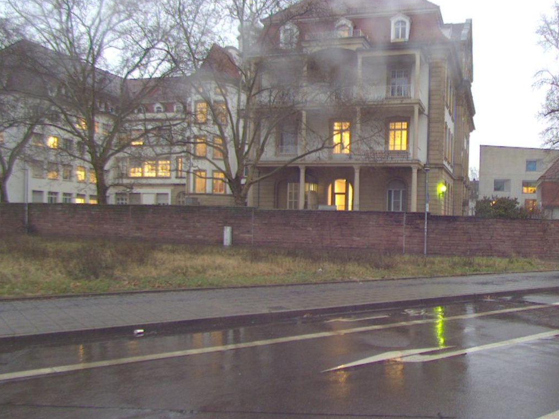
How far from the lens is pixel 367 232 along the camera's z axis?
100 ft

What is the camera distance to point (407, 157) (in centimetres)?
3979

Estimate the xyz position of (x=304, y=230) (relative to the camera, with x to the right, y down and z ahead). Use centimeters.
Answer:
(150, 118, 3202)

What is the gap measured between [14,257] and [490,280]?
44.7 feet

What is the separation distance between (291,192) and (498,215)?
1853cm

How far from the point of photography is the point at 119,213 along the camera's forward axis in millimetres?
37845

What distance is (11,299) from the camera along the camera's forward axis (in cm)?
1030

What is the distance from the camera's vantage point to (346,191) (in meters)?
44.5

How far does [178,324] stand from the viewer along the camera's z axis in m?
8.91

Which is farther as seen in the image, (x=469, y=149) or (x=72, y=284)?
(x=469, y=149)

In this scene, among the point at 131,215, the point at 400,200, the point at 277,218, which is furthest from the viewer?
the point at 400,200

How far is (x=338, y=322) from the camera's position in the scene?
932cm

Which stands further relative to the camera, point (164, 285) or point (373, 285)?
point (373, 285)

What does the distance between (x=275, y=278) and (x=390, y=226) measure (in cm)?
1768

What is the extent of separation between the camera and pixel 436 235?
29.6 m

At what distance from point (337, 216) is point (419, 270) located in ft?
46.3

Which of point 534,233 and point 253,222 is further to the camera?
point 253,222

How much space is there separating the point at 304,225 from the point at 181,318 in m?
23.3

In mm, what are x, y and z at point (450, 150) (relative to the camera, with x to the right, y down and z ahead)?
(15485, -5163, 48040)

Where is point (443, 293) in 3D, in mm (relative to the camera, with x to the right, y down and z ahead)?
(3930, 1915, 12593)

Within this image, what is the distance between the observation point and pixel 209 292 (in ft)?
38.3

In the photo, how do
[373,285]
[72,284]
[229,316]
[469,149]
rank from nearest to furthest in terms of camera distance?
[229,316], [72,284], [373,285], [469,149]

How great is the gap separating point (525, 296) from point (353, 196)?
31.2 m
